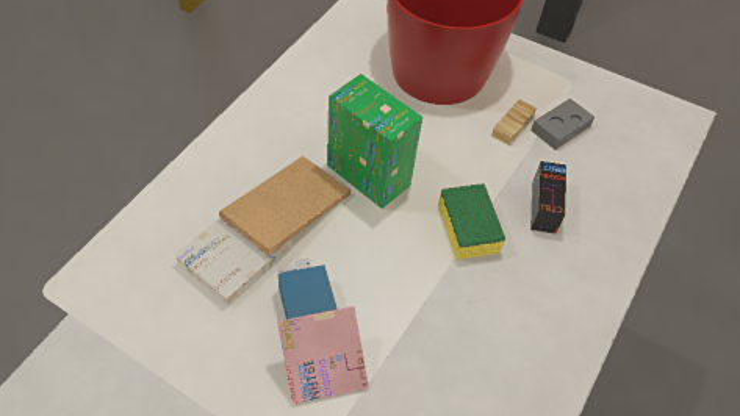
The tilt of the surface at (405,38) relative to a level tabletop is 85 degrees.
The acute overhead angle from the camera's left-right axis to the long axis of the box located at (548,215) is 81 degrees.
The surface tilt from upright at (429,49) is 5 degrees.
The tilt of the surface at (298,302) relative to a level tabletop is 0 degrees.
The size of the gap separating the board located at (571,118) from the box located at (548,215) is 0.06 metres.
